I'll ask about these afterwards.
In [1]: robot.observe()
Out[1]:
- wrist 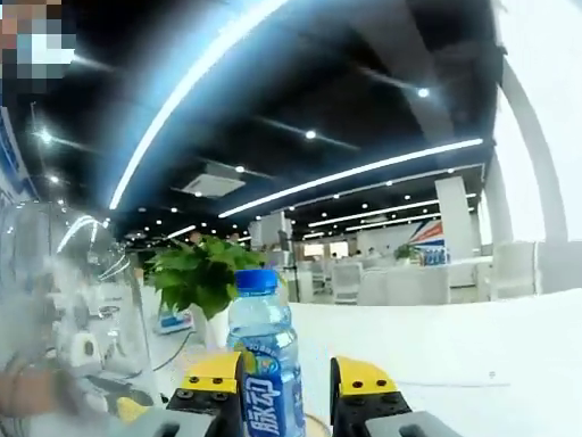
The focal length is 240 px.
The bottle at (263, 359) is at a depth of 0.2 metres.
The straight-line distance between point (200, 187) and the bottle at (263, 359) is 4.4 metres.
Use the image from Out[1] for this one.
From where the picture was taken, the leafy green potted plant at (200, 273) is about 0.6 metres away.
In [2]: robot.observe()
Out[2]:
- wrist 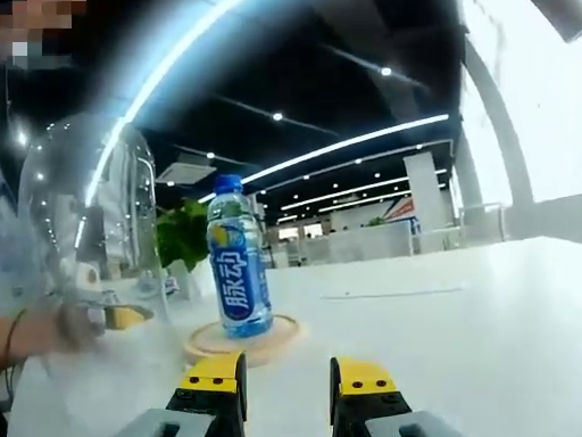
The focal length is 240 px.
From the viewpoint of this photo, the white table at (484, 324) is 0.2 metres away.
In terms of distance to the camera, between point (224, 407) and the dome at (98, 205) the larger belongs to the dome at (98, 205).
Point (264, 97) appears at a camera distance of 2.9 metres.
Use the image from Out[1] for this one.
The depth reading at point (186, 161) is 3.5 metres.
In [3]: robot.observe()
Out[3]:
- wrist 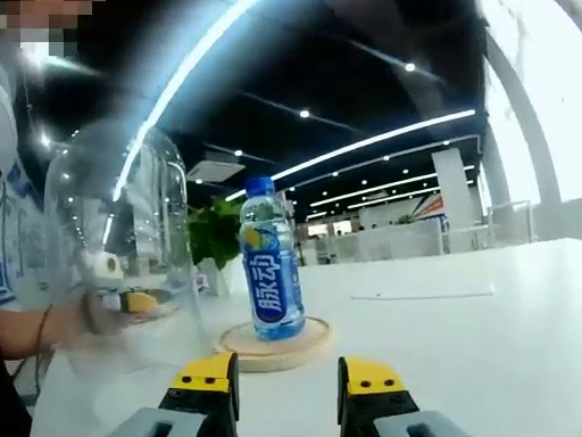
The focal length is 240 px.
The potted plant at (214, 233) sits 0.7 metres from the camera.
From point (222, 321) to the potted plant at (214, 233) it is 0.3 metres.
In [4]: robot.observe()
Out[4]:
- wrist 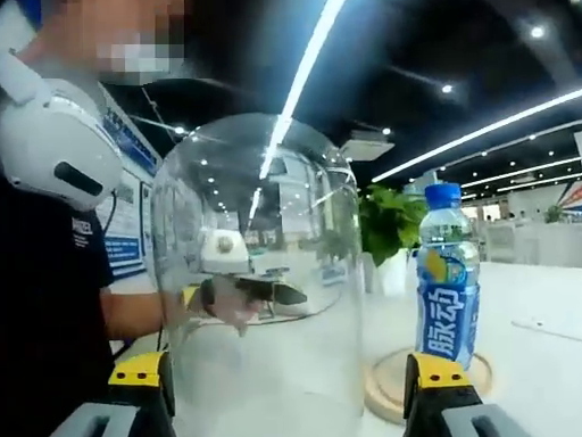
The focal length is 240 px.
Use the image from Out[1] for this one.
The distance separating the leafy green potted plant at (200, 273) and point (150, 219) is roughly 5.2 metres.
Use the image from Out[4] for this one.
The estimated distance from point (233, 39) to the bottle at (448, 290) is 2.7 metres.
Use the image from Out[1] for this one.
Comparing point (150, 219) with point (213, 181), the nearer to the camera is point (213, 181).
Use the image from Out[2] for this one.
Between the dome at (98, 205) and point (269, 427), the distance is 0.2 metres.
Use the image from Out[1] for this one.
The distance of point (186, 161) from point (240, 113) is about 1.3 metres.
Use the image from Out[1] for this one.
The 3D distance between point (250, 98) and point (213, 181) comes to 1.9 metres.
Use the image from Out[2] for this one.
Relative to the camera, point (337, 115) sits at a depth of 3.4 metres.
